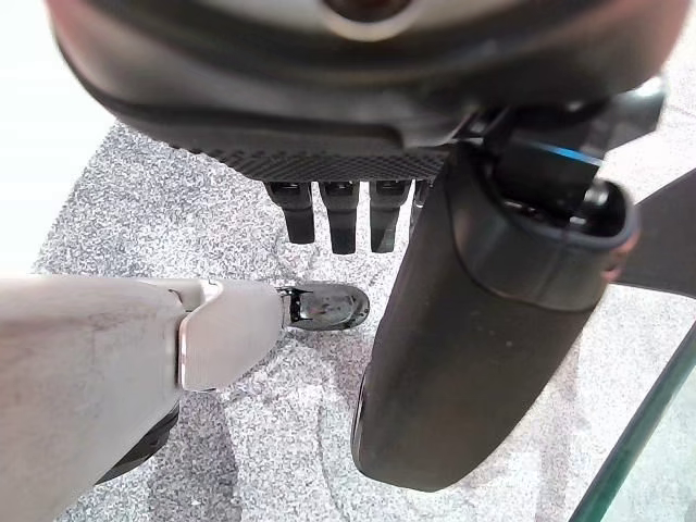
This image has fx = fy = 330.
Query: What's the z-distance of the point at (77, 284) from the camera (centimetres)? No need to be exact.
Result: Maybe 10 centimetres.
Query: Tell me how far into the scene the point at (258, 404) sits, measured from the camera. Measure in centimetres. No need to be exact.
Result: The camera is 48 centimetres from the point at (258, 404).
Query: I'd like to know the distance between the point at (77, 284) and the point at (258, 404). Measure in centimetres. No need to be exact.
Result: Straight line: 43 centimetres.
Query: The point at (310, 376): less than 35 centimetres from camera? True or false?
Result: false
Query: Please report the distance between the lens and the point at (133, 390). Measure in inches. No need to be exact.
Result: Depth: 4 inches.
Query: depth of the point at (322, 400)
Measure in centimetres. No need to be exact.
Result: It's 49 centimetres away.
